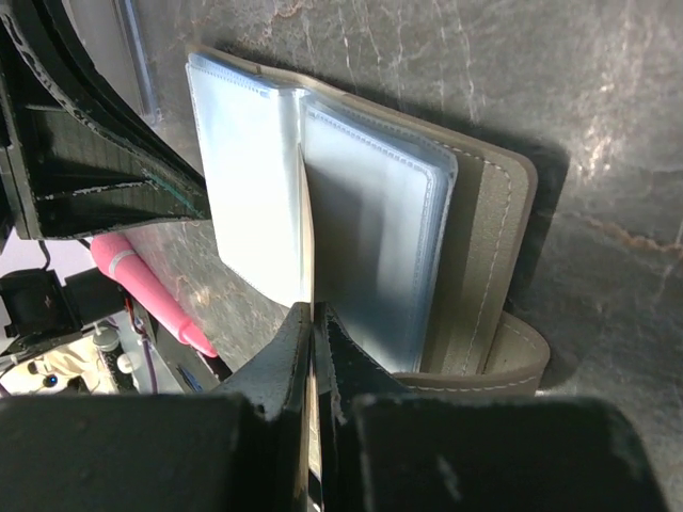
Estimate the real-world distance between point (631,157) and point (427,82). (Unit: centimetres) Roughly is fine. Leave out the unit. 5
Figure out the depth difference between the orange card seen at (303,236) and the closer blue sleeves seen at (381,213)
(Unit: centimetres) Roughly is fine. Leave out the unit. 3
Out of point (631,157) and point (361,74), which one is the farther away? point (361,74)
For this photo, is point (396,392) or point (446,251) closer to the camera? point (396,392)
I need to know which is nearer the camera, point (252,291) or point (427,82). point (427,82)
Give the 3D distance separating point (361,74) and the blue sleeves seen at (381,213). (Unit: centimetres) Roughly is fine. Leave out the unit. 4
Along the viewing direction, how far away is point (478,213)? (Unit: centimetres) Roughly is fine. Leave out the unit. 11
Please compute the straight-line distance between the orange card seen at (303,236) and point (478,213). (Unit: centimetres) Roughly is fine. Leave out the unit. 6
